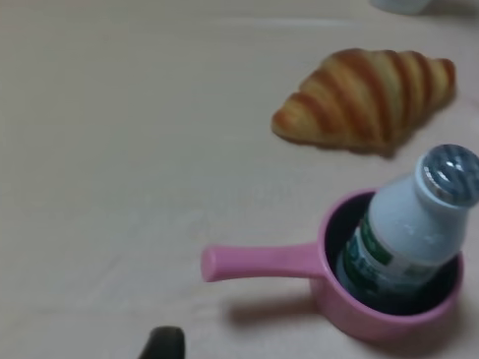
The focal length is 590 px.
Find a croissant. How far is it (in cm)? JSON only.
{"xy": [364, 98], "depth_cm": 41.2}
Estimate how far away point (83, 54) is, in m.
0.48
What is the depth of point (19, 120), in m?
0.45
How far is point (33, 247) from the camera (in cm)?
39.6
